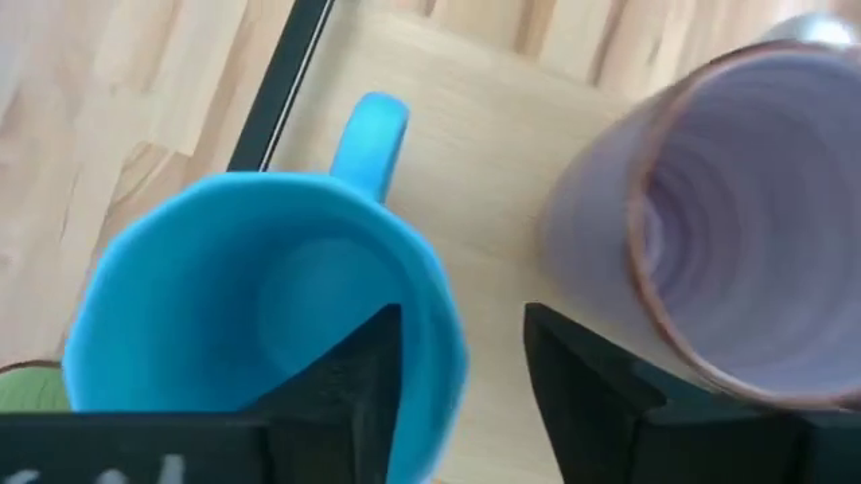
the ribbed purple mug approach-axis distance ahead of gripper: 0.07 m
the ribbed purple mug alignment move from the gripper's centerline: 0.10 m right / 0.00 m up
